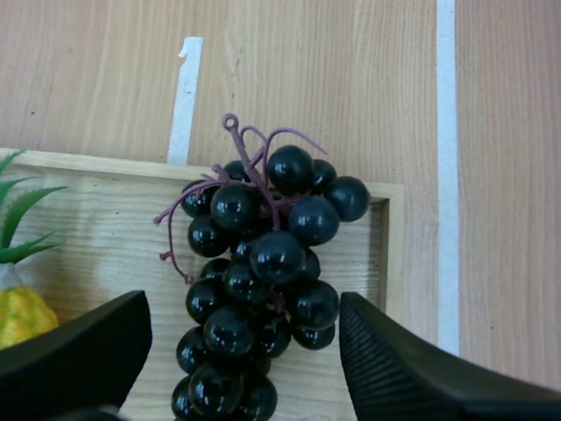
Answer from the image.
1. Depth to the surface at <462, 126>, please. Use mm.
roughly 209 millimetres
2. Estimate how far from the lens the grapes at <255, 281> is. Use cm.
roughly 14.0 centimetres
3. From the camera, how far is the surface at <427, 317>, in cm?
roughly 19.2 centimetres
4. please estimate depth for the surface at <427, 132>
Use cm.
roughly 20.9 centimetres
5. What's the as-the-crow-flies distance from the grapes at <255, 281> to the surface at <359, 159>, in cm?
roughly 10.6 centimetres
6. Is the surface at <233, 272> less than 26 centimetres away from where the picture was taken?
yes
